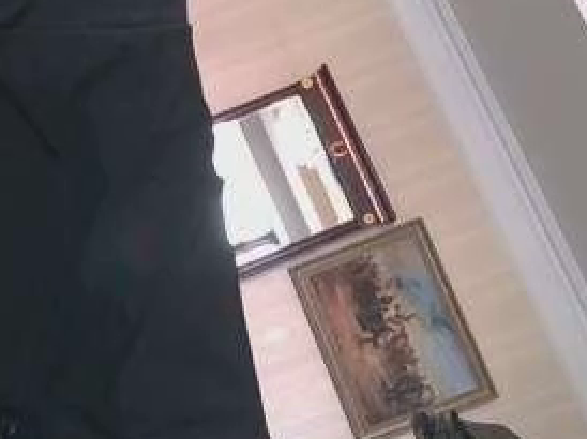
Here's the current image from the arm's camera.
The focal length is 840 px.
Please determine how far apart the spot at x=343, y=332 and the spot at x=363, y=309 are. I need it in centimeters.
Around 13.1 centimeters.
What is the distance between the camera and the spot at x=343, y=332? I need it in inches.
The depth is 143.3 inches.
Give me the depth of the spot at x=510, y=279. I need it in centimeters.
Depth: 374.2 centimeters.
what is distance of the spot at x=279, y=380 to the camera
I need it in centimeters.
It's roughly 359.4 centimeters from the lens.
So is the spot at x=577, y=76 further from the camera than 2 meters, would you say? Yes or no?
Yes.
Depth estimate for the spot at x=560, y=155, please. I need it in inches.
The camera is 136.4 inches from the spot at x=560, y=155.
